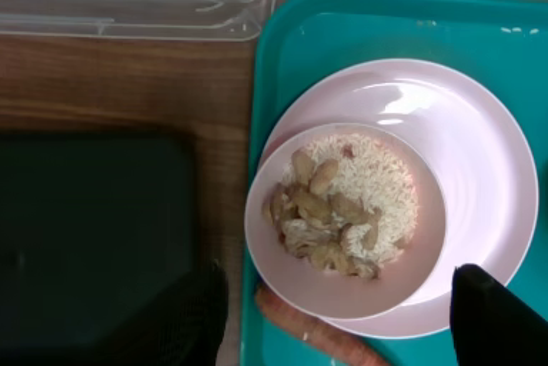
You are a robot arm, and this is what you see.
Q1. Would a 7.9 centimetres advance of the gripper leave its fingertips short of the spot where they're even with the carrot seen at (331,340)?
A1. Yes.

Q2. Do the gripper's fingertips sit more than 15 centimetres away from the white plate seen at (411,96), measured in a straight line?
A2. Yes.

